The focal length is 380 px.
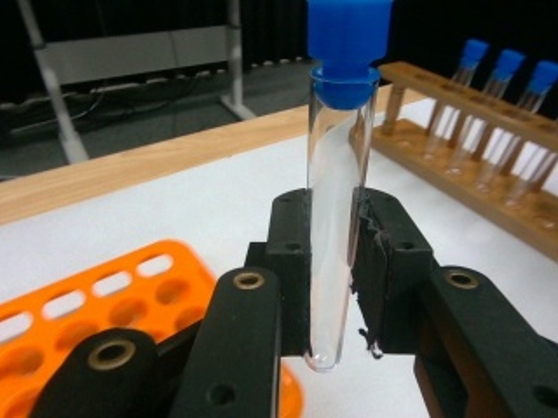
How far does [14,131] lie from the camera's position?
165.4 cm

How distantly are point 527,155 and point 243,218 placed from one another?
12.79 inches

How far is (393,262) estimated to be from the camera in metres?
0.07

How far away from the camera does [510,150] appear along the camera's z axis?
333 millimetres

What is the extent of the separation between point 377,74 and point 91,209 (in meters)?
0.30

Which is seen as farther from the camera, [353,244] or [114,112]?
[114,112]

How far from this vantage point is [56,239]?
0.28 meters

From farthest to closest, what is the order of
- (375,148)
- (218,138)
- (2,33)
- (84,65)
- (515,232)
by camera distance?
(2,33) > (84,65) > (218,138) > (375,148) > (515,232)

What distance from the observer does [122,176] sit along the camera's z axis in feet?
1.26

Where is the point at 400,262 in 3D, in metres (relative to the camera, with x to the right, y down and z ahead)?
(0.024, 0.010, 0.073)

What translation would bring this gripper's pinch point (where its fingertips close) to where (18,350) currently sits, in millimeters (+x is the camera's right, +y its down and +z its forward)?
(-125, 53, 52)

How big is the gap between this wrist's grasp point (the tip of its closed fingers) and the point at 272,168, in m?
0.26

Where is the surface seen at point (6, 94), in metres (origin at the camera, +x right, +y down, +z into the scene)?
(-1.230, -0.516, 1.756)

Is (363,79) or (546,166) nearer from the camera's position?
(363,79)

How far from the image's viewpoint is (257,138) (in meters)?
0.46

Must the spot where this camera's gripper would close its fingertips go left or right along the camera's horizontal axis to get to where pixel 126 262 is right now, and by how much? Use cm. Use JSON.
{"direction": "left", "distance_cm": 9.6}

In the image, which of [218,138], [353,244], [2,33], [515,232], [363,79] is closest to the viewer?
[363,79]

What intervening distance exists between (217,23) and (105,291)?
2.06 m

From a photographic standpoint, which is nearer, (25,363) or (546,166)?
(25,363)

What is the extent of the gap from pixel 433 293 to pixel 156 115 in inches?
74.51

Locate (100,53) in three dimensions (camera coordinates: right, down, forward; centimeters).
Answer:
(-68.3, -59.9, 147.7)

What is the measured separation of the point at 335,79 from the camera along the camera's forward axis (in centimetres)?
6.2

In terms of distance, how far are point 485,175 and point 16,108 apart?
6.793 ft

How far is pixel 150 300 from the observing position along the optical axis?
18.6cm

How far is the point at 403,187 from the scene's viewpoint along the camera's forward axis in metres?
0.35

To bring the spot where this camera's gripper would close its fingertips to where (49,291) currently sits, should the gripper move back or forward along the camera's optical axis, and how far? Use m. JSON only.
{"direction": "forward", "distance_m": 0.075}

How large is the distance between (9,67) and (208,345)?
2.12 m
